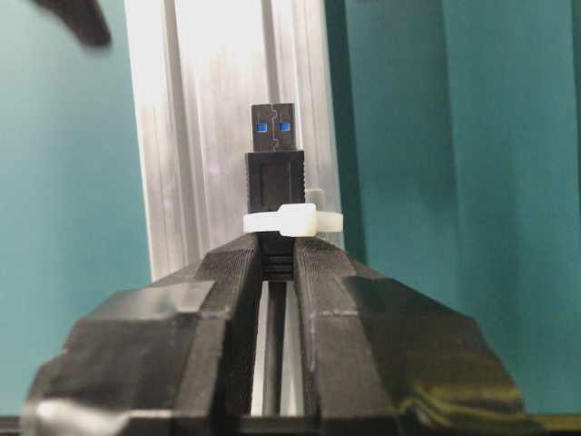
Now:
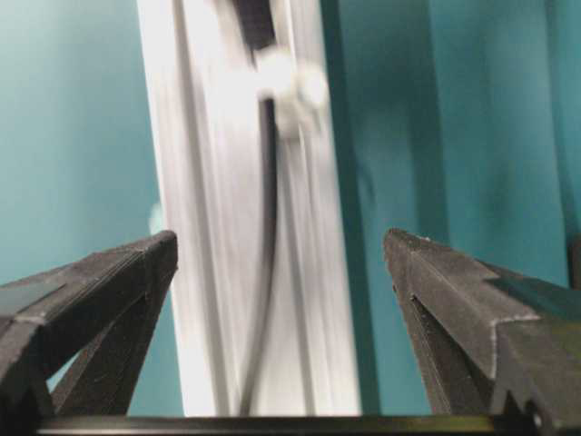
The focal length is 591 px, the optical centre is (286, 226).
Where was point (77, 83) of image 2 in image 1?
[75, 194]
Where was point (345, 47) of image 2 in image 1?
[368, 164]
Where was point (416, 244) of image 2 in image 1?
on the gripper
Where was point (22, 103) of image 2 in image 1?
[14, 214]
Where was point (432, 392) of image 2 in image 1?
on the gripper
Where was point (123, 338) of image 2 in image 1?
on the gripper
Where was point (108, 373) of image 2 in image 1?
on the gripper
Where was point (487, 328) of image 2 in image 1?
on the gripper
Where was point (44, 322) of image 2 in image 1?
on the gripper
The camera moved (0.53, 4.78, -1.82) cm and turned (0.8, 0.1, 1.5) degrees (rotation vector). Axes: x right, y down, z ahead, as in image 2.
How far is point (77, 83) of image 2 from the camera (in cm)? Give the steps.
Same point in image 1: (75, 194)
Lens distortion: small
Corrected for the turn = (75, 194) rotated by (-0.8, -0.1, -1.5) degrees = (73, 208)
Parallax in y = 208 - 83 = 125 px
Pixels from centre = 208 - 226 = -18 px
Depth = (focal length × move down - pixels from centre × move ahead) / parallax = (591 × 4.78 - (-18) × (-1.82)) / 125 = (2824.98 - 32.76) / 125 = 2792.22 / 125 = 22.3 cm
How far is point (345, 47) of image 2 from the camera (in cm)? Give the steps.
Same point in image 1: (368, 164)
Lens distortion: small
Corrected for the turn = (368, 164) rotated by (-0.8, -0.1, -1.5) degrees = (365, 170)
Parallax in y = 170 - 47 = 123 px
Pixels from centre = 170 - 226 = -56 px
Depth = (focal length × move down - pixels from centre × move ahead) / parallax = (591 × 4.78 - (-56) × (-1.82)) / 123 = (2824.98 - 101.92) / 123 = 2723.06 / 123 = 22.1 cm
